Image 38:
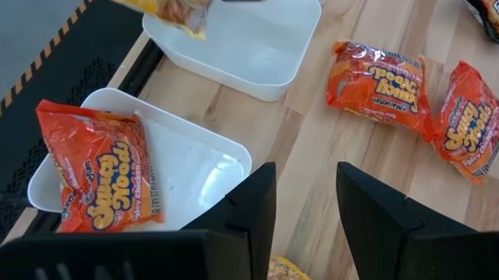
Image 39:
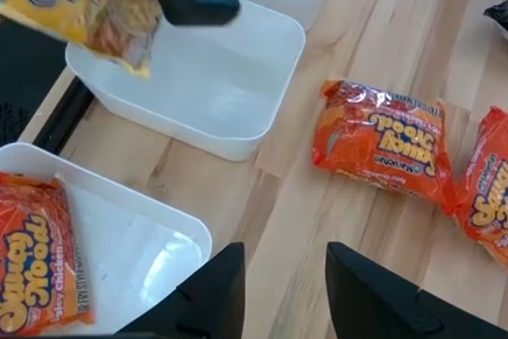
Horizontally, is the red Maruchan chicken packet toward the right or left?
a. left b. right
a.
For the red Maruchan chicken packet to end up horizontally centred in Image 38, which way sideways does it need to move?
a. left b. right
b.
